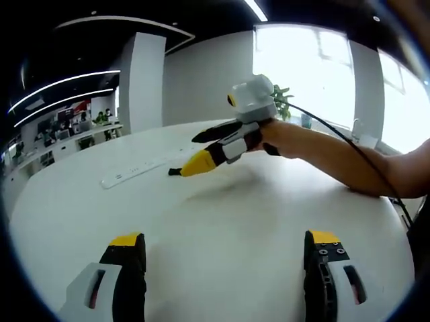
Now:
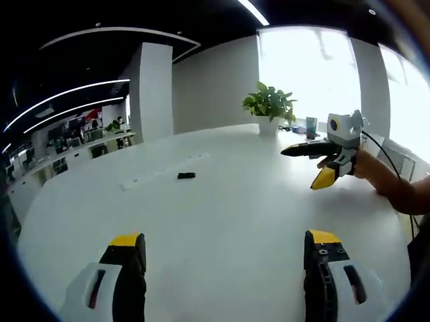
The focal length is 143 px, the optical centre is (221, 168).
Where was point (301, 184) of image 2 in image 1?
[297, 181]
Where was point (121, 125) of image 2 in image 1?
[109, 117]
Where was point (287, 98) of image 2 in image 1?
[283, 94]
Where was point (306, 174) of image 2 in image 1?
[302, 172]
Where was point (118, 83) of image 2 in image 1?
[109, 74]
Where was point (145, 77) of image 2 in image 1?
[136, 68]
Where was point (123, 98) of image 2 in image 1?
[113, 89]
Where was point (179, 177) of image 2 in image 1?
[170, 173]
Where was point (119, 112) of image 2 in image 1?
[108, 104]
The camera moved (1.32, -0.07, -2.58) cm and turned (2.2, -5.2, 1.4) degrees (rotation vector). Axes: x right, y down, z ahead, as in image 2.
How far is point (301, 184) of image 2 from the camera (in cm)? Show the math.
Match in image 1: (297, 181)
Lens distortion: too large to triangulate
Estimated depth ≈ 28.6 cm
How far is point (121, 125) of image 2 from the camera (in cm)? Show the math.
Match in image 1: (109, 117)
Lens distortion: too large to triangulate
Estimated depth ≈ 399.2 cm
